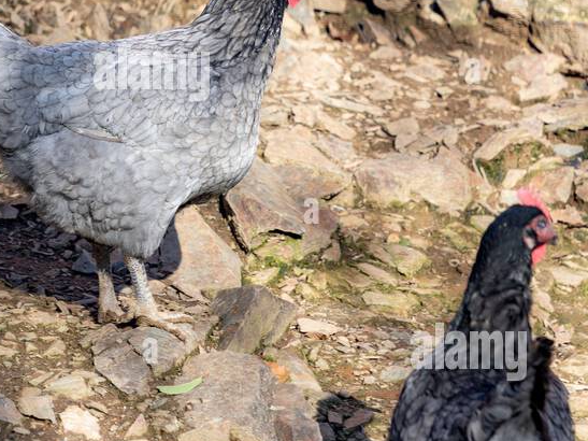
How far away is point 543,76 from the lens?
5758 mm

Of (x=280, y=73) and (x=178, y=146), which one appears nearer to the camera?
(x=178, y=146)

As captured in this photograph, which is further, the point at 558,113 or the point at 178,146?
the point at 558,113

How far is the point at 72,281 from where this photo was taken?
4.62 meters

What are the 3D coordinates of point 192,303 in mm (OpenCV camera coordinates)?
(-360, 296, 4567)

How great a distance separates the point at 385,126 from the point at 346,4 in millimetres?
750

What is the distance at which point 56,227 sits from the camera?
4160 millimetres

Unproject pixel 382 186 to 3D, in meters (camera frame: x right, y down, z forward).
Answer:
(0.35, -0.14, 5.19)

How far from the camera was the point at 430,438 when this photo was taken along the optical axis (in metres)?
3.10

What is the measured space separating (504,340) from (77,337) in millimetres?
1613

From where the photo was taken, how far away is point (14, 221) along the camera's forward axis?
4.89m

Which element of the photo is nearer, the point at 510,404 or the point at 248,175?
the point at 510,404

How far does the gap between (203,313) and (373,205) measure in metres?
1.03

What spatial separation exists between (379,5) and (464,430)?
3279mm

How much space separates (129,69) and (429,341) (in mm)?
1418

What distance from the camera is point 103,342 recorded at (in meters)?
4.16

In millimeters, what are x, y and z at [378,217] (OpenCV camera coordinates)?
(332, -13, 5137)

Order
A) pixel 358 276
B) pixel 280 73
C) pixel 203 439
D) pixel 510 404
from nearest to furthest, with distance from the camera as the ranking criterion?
1. pixel 510 404
2. pixel 203 439
3. pixel 358 276
4. pixel 280 73

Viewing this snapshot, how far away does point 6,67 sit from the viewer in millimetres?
4079

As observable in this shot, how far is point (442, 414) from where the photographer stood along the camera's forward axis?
3.10 m

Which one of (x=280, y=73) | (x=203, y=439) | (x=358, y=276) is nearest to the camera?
(x=203, y=439)

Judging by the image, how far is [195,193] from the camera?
4.11 meters

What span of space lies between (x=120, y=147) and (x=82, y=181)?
0.16 metres
